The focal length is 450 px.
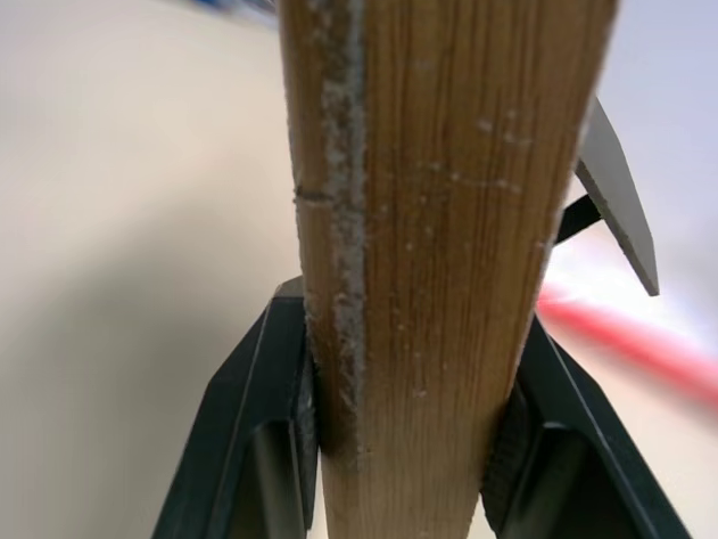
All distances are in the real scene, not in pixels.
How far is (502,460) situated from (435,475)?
11 mm

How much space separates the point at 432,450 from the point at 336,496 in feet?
0.07

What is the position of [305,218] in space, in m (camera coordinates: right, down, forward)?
(-0.007, -0.006, 0.055)

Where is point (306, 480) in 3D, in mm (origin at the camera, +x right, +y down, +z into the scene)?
(-8, 32, 68)

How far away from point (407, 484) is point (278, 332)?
0.03 metres

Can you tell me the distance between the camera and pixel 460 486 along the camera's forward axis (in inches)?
2.86

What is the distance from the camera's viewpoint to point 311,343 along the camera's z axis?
6.4cm

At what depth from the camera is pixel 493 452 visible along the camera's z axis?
0.07 m

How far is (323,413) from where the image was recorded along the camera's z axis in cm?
6.6

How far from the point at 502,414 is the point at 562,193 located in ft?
0.10

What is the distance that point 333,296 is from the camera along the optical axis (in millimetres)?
55

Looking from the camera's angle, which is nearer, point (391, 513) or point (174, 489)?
point (174, 489)

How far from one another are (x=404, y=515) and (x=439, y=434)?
2.2 centimetres

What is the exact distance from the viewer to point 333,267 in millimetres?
54

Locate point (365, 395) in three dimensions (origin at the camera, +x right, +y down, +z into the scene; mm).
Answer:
(1, 17, 61)

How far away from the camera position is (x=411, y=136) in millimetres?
49

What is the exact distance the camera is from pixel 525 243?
0.177 feet

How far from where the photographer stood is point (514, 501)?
6.5cm

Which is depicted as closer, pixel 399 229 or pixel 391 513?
pixel 399 229
